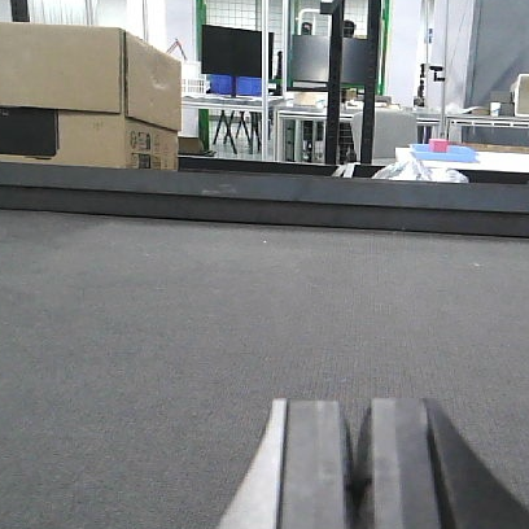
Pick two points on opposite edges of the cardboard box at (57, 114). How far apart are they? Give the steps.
Real size ≈ 20.6 cm
Edge pixels: (55, 163), (62, 26)
Size in pixels = √((62 − 55)² + (163 − 26)²) = 137 px
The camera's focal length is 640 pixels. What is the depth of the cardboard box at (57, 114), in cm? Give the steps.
Depth = focal length × real size ÷ size in pixels = 640 × 20.6 ÷ 137 = 96.2 cm
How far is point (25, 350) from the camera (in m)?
0.54
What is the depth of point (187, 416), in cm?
44.7
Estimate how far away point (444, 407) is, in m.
0.48
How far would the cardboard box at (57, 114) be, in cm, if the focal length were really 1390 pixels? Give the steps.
Depth = focal length × real size ÷ size in pixels = 1390 × 20.6 ÷ 137 = 209.0 cm
